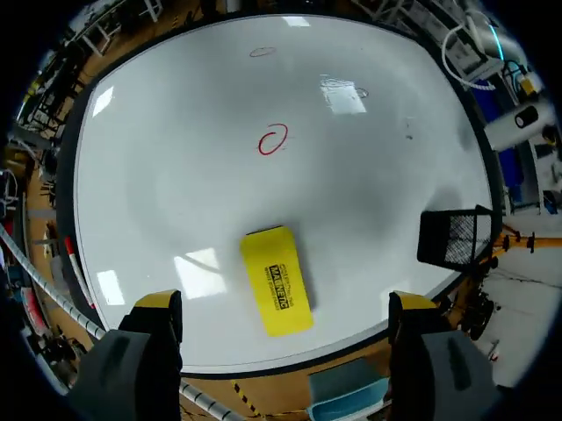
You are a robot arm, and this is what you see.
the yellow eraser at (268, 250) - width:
5 cm.
